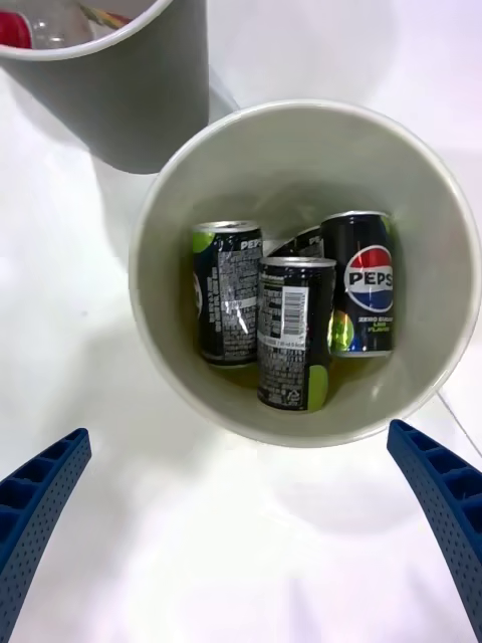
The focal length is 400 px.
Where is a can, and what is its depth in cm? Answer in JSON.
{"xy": [295, 304], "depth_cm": 25.4}
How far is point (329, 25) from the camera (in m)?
0.465
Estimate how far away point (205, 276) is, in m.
0.277
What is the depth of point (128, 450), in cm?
45.3
